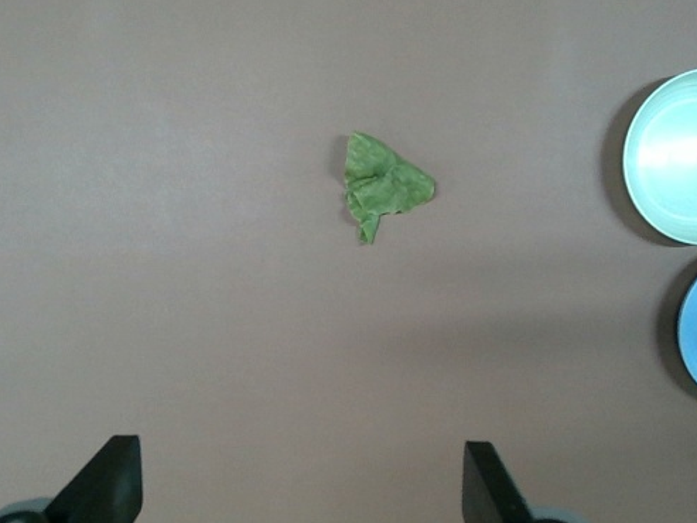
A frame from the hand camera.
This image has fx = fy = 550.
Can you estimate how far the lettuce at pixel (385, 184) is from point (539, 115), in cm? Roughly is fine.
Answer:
Estimated: 20 centimeters.
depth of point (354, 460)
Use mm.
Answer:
Point (354, 460) sits about 661 millimeters away.
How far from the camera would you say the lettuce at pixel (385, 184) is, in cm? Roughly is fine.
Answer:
Maybe 62 centimeters.
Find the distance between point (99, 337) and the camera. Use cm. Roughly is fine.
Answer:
Maybe 64 centimeters.
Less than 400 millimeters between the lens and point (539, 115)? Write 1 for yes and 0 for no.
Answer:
0
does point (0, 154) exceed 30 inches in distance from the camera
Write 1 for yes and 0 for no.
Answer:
0
